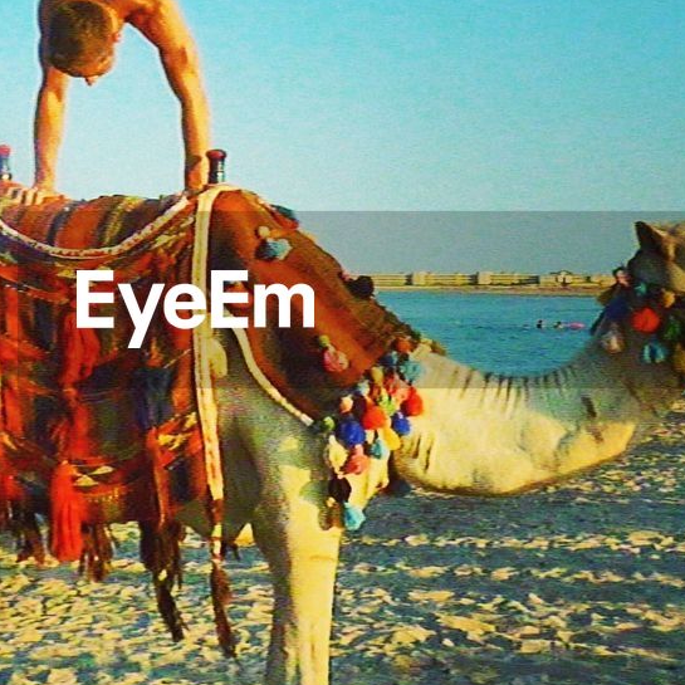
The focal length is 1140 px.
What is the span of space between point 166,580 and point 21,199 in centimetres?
147

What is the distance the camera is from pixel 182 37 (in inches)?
169

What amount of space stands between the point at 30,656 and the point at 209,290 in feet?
16.8

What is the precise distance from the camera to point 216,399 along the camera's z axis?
3712 millimetres

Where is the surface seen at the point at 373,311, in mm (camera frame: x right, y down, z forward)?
(98, -105, 3739)

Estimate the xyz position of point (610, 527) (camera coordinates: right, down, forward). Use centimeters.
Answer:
(282, 196, 1242)

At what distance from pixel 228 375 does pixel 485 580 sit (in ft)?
22.5

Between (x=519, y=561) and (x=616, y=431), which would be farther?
(x=519, y=561)

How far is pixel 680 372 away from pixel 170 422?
1.61 m

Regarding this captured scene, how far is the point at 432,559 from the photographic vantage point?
11.0m

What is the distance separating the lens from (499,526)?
12.8m

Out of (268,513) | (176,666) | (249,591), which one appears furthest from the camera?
(249,591)

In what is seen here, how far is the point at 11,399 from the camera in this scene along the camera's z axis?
3858 millimetres

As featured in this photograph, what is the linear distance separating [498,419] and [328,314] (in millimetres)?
659

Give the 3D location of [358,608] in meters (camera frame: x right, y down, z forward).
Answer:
(0.11, 2.09, 9.05)

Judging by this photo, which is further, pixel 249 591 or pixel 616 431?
pixel 249 591

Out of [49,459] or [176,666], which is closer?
[49,459]

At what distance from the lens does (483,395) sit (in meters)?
3.84

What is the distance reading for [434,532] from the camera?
12.6 metres

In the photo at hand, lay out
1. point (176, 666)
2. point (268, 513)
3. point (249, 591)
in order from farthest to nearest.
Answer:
1. point (249, 591)
2. point (176, 666)
3. point (268, 513)

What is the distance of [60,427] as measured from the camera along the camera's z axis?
381 centimetres

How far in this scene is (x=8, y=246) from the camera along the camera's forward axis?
3.89 metres

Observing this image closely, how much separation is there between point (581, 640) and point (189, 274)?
5265 millimetres
